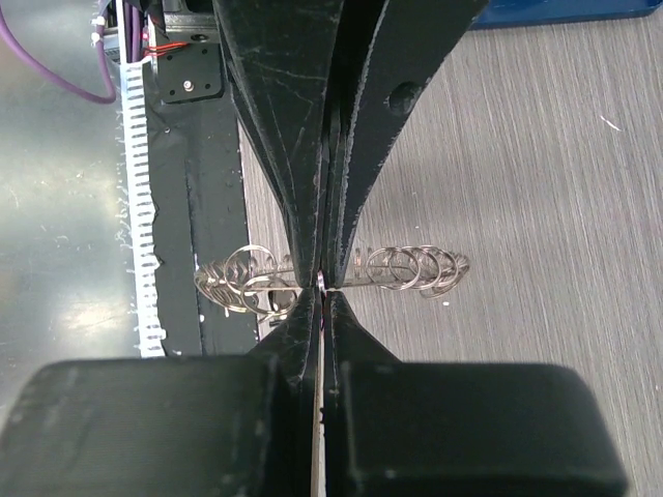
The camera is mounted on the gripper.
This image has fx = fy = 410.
Query: Horizontal alignment with the blue tray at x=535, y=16 requires moving which way, left or right?
Result: right
Query: Distance of the blue tray from the lens?
Result: about 403 mm
